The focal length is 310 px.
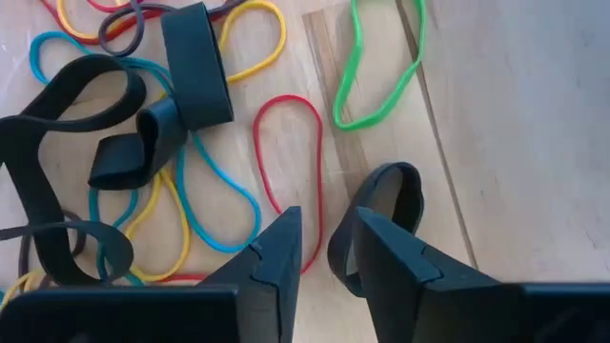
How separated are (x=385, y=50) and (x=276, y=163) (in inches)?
2.81

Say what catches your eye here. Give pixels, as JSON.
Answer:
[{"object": "wide black band", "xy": [386, 214]}]

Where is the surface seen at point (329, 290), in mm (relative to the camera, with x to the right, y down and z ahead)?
(11, 53, 137)

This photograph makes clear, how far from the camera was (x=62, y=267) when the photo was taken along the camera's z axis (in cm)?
13.3

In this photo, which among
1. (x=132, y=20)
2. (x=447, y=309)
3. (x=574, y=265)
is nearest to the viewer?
(x=447, y=309)

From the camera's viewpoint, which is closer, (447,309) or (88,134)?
(447,309)

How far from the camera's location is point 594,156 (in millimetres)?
132

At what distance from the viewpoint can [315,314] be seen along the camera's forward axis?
136mm

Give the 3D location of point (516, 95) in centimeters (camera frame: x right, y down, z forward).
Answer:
(9.4, -3.3, 13.6)

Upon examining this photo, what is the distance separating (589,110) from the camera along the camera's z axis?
0.134m

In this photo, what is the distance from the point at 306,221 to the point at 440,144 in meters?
0.069

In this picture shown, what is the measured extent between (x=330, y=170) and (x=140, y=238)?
94 mm

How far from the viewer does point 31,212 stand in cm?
13.3

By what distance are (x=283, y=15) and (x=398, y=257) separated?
124 mm

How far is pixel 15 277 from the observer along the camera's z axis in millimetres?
147

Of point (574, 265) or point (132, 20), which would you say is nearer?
point (574, 265)

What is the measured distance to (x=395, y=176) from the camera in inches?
5.31

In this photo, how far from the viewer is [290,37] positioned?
0.478ft
